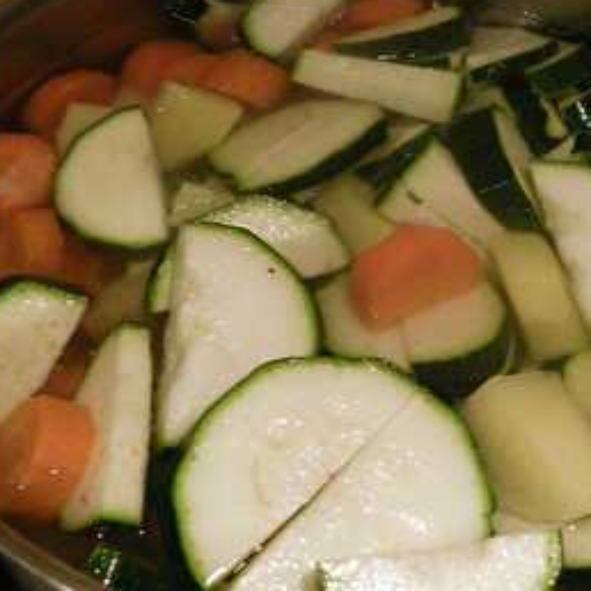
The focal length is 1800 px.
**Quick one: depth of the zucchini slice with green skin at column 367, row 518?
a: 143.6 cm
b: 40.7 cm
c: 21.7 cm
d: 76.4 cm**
b

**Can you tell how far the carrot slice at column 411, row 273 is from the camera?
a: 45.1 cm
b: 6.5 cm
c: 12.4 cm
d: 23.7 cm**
a

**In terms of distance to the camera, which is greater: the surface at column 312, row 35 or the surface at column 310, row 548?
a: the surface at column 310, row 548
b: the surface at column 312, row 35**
b

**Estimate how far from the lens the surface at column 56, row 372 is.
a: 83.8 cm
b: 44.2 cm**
b

